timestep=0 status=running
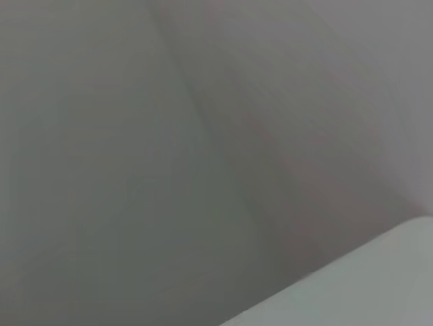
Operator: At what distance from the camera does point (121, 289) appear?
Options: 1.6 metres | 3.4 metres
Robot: 1.6 metres
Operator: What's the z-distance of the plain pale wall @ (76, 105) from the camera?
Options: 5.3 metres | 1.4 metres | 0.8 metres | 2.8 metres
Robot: 1.4 metres
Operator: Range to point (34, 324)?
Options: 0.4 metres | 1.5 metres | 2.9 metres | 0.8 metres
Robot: 1.5 metres
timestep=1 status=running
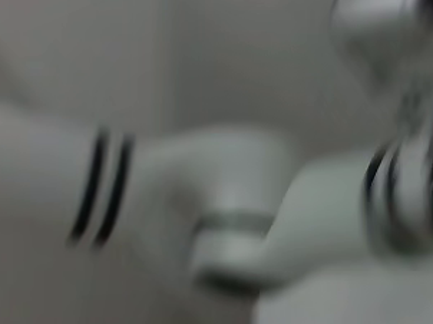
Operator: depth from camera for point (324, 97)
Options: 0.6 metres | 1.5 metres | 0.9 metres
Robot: 1.5 metres
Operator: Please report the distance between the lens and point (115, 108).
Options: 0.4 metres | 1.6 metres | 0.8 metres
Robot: 1.6 metres
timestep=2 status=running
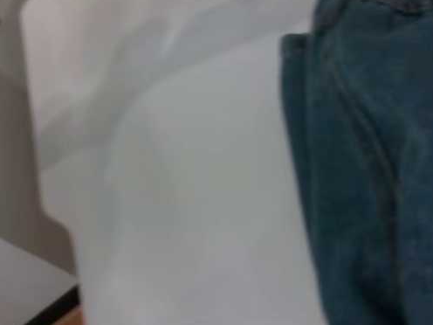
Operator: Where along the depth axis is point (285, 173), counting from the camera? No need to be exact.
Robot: 0.3 metres
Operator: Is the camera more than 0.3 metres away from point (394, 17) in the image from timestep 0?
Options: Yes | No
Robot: Yes
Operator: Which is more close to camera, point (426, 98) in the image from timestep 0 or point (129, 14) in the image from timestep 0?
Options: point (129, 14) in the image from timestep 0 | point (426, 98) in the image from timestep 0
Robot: point (426, 98) in the image from timestep 0
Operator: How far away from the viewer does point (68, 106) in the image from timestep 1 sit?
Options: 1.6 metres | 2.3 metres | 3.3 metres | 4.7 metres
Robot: 1.6 metres
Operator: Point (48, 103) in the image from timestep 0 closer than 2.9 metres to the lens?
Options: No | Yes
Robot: Yes
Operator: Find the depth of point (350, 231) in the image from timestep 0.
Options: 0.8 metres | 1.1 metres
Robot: 1.1 metres
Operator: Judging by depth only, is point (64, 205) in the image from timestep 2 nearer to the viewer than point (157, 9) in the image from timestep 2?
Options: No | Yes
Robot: Yes
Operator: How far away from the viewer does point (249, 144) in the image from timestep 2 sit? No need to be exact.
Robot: 0.3 metres
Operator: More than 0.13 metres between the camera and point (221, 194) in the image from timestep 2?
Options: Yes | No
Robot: Yes
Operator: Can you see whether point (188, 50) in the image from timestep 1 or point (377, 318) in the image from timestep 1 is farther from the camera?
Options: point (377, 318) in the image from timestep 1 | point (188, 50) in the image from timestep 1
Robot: point (188, 50) in the image from timestep 1
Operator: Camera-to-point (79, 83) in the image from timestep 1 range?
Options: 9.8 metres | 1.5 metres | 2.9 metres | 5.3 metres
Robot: 1.5 metres
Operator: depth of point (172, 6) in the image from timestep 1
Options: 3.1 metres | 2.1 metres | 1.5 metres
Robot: 1.5 metres
